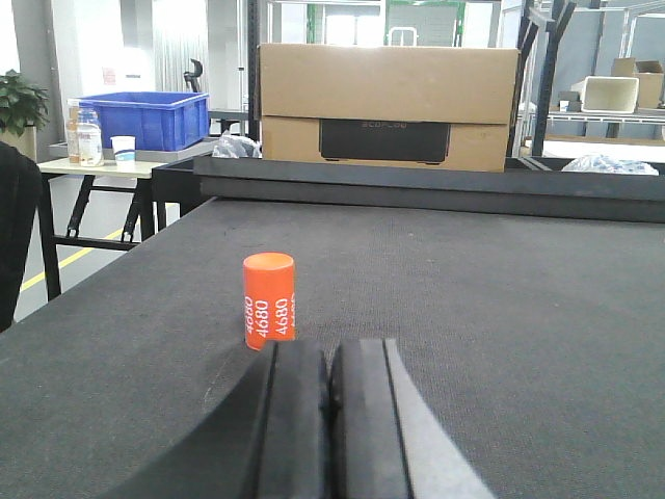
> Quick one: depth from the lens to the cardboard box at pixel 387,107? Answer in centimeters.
96.4 cm.
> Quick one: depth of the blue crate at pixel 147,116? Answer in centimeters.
164.4 cm.
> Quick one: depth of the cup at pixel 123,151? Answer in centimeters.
159.2 cm.
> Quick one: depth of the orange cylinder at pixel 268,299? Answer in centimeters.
44.1 cm.
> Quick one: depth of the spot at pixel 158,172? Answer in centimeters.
145.6 cm.
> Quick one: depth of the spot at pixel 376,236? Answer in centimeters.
76.9 cm.
